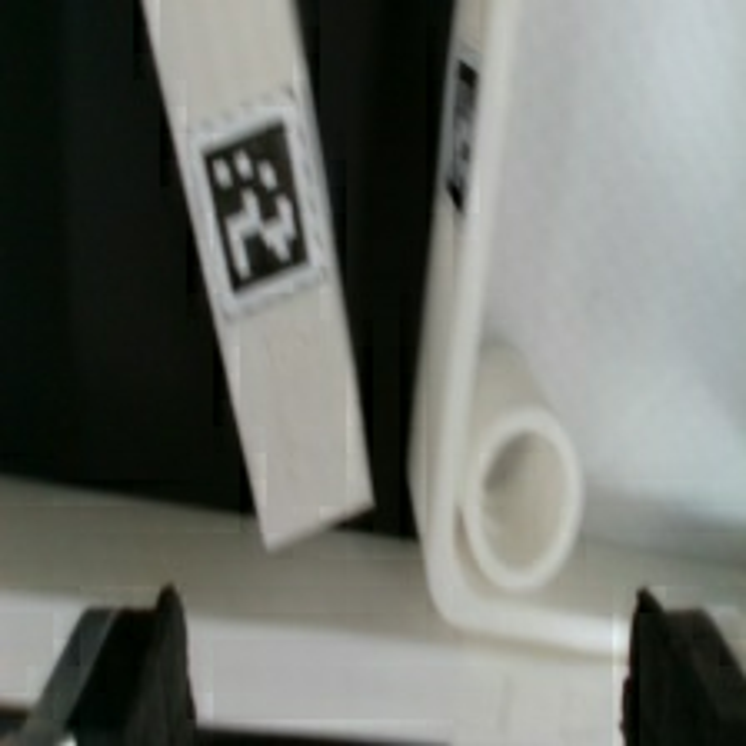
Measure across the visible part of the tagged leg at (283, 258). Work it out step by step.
True size ≈ 3.2 cm
Edges: (203, 275), (334, 249)
Size in pixels = √((334 − 203)² + (275 − 249)²) = 134 px
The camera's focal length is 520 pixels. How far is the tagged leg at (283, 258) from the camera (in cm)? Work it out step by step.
Depth = focal length × true size / size in pixels = 520 × 3.2 / 134 = 12.4 cm
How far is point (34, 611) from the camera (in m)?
0.14
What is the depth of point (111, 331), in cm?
15.8
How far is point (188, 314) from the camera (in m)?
0.16
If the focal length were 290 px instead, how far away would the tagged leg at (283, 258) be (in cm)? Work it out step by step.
Depth = focal length × true size / size in pixels = 290 × 3.2 / 134 = 6.9 cm
